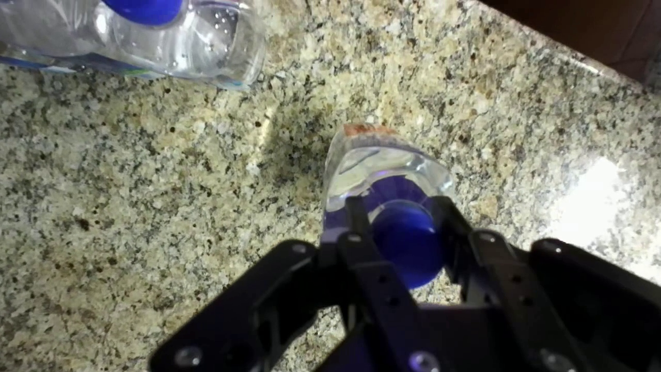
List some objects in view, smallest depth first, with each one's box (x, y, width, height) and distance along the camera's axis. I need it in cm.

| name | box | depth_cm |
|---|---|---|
| clear plastic water bottle | [323, 125, 130, 163] | 18.2 |
| clear plastic water bottle | [0, 0, 100, 57] | 18.6 |
| clear plastic water bottle | [94, 0, 171, 88] | 20.3 |

